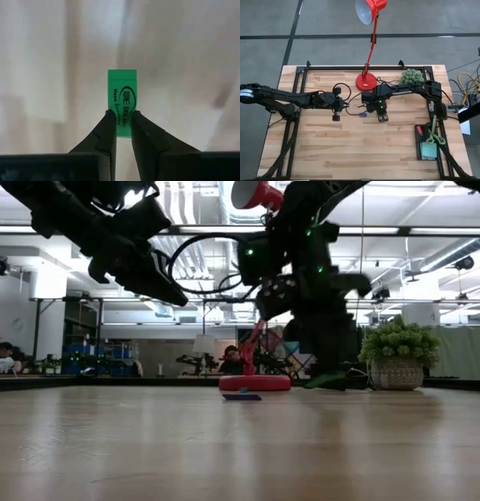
Q1. Which one is deeper in the image, the small green eraser near <123, 98> or the surface at <125, 156>? Use a full sentence.
A1. Comparing the surface at <125, 156> with the small green eraser near <123, 98>, the object at greater depth is the surface at <125, 156>.

Q2. Which one is deeper in the image, the surface at <88, 54> or the surface at <121, 148>? Use a full sentence.
A2. Comparing the surface at <121, 148> with the surface at <88, 54>, the object at greater depth is the surface at <121, 148>.

Q3. Which one is deeper in the image, the surface at <26, 131> or the surface at <13, 65>? Use a full sentence.
A3. Comparing the surface at <13, 65> with the surface at <26, 131>, the object at greater depth is the surface at <26, 131>.

Q4. how far the small green eraser near <123, 98> from the surface at <88, 54>
Use a full sentence.
A4. The distance from the small green eraser near <123, 98> to the surface at <88, 54> is 5.2 cm.

